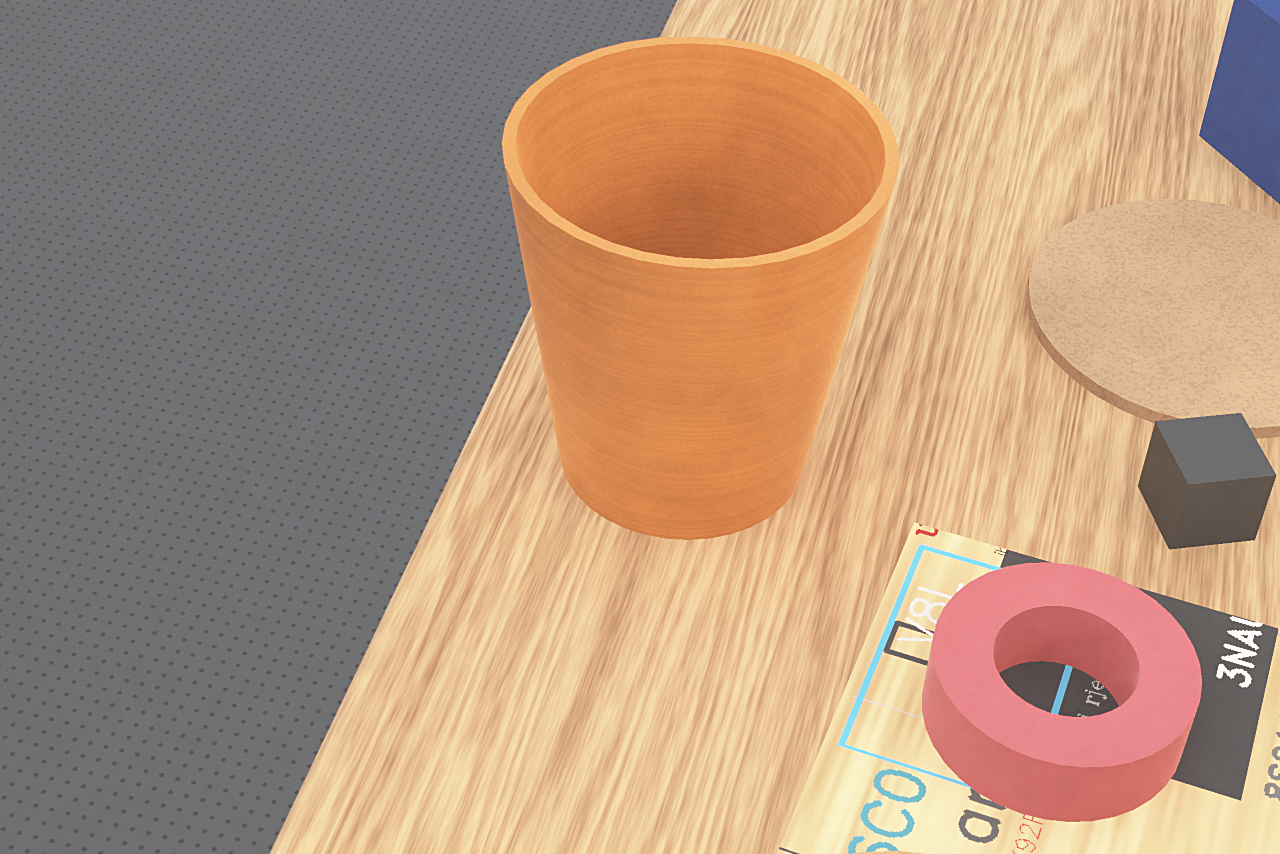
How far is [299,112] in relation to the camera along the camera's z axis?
7.341 feet

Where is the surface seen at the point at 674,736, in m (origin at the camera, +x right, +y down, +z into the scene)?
(0.008, 0.069, 0.460)

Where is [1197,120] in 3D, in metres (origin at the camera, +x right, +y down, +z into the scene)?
(0.173, -0.095, 0.644)

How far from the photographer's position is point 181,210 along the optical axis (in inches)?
82.84

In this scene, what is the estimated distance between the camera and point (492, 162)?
2.181 m

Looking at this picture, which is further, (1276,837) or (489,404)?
(489,404)

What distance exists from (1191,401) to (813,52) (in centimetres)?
19.0

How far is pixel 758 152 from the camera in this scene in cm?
50.5

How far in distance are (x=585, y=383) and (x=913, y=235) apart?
16.0 centimetres

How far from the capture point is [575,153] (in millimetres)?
495

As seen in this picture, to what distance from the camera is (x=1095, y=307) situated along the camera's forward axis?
56.9cm

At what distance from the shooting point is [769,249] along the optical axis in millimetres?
517

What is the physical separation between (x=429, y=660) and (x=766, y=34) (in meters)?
0.283

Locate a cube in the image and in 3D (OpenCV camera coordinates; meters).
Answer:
(1206, 480), at (0.135, 0.013, 0.493)

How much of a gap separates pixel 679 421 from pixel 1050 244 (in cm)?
16.9

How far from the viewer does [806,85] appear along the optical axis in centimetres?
48.9

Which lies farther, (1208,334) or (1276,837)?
(1208,334)

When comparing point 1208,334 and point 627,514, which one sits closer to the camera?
point 627,514
